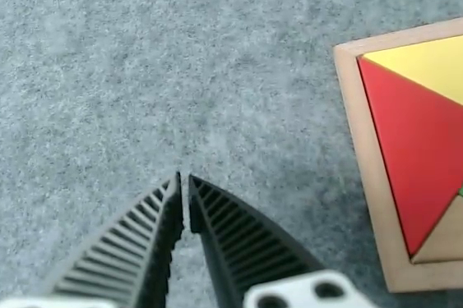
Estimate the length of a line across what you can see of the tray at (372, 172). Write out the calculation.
True size: about 12.0 cm
Edges: (410, 28), (427, 290)
Apparent size = sqrt((427 - 410)^2 + (290 - 28)^2) = 263 px
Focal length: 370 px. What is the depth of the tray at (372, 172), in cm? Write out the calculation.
Distance = focal length * true size / apparent size = 370 * 12.0 / 263 = 16.9 cm
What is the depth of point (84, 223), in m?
0.20
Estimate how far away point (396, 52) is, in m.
0.18
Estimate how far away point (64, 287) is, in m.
0.08
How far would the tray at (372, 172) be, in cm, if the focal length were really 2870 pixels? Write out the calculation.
Distance = focal length * true size / apparent size = 2870 * 12.0 / 263 = 131.0 cm
